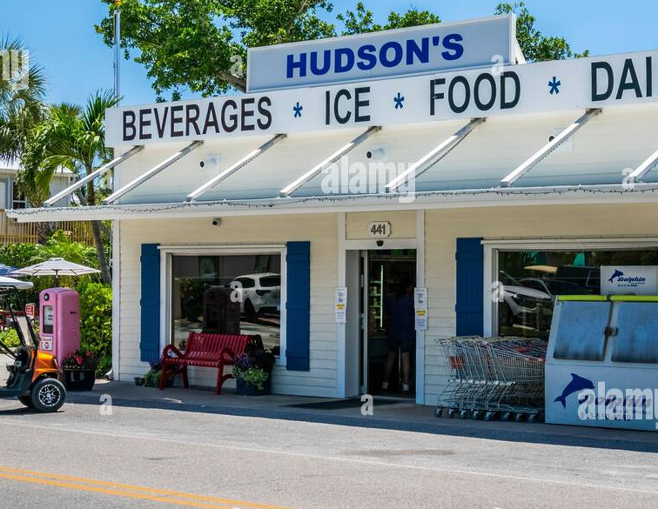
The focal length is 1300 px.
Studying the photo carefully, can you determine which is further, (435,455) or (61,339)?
(61,339)

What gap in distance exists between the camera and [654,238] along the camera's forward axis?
16.8 meters

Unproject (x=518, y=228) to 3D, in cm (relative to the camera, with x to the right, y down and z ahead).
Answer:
(267, -37, 1822)

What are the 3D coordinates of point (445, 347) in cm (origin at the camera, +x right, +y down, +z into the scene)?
(163, 130, 1817)

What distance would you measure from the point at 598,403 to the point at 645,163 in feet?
9.97

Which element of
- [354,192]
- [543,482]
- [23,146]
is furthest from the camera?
[23,146]

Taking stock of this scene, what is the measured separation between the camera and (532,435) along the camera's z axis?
15340 millimetres

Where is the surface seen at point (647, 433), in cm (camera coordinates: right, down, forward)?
(379, 213, 1539)

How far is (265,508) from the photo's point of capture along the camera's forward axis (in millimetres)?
10098

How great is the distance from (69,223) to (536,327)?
3325 cm

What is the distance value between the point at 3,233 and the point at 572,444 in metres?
33.9

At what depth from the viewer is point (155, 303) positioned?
73.9 ft

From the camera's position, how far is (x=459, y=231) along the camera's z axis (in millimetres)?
18870

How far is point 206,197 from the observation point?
22.2 meters

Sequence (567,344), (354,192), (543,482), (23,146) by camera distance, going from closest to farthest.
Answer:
(543,482), (567,344), (354,192), (23,146)

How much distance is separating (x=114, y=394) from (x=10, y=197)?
97.2 feet

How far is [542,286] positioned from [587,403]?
2498 mm

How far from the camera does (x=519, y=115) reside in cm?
1838

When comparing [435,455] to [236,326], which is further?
[236,326]

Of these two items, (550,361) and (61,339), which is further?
(61,339)

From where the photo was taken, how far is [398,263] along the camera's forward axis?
20378 mm

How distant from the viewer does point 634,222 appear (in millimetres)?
17006

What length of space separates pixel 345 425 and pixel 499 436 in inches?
90.8
